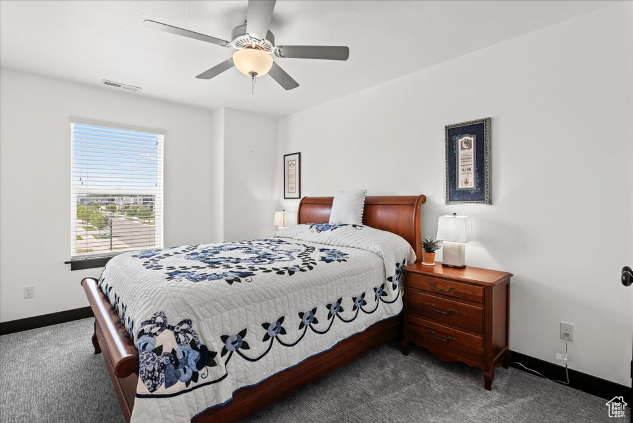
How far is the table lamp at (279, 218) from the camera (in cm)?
441.8
